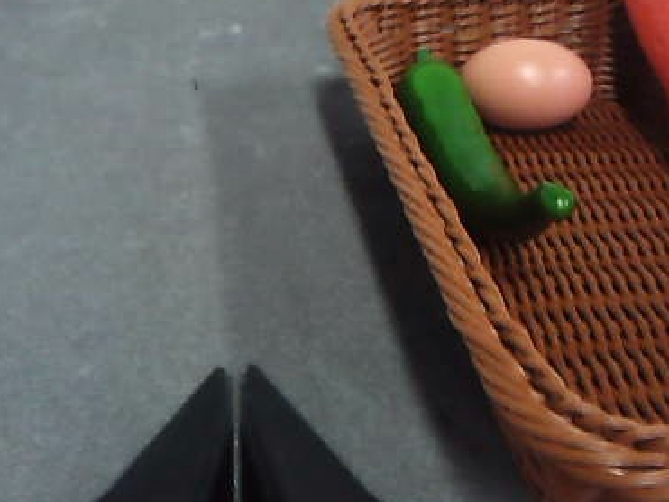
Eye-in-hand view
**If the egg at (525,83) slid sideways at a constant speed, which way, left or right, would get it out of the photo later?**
left

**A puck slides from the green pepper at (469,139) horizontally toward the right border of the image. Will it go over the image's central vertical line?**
no

